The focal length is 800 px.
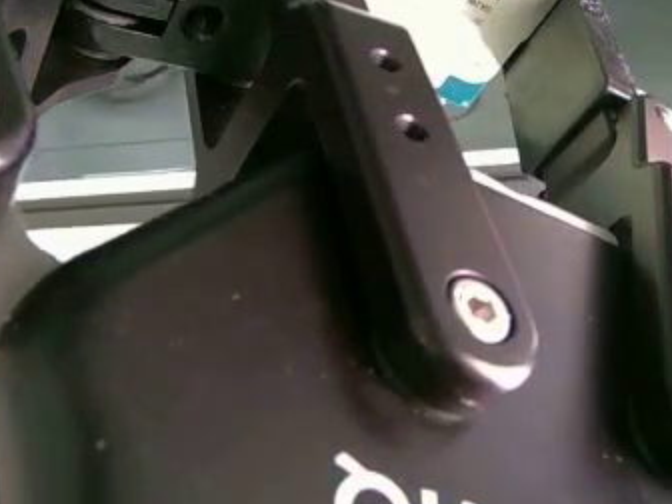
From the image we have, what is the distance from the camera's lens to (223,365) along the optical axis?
0.068 meters

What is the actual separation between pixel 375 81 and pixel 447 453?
4.3 centimetres

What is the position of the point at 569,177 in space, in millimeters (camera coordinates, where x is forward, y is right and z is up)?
(141, 42, 14)

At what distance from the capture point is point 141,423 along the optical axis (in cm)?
6.2

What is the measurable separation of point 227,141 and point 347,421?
6.1cm

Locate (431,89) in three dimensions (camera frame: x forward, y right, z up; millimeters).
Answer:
(95, 12, 20)

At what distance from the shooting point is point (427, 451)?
0.235 ft

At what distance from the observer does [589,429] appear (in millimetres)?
82

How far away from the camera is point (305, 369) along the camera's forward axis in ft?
0.235

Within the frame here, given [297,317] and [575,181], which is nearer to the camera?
[297,317]

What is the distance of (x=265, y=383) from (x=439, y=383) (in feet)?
0.051

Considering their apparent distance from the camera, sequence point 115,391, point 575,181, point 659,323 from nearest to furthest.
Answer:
point 115,391 < point 659,323 < point 575,181

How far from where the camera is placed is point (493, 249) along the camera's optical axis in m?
0.082

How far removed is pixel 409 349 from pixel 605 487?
25mm

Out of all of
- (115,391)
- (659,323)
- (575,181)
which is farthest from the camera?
(575,181)

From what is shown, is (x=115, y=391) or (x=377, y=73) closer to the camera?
(x=115, y=391)

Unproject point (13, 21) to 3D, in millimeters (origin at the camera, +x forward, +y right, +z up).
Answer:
(90, -37, 27)

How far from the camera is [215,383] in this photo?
6.7cm

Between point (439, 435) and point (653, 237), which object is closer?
point (439, 435)

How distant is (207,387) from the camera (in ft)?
0.217

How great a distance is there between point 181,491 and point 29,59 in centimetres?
6.4

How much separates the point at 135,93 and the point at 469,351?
28.2 centimetres

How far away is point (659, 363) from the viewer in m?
0.086
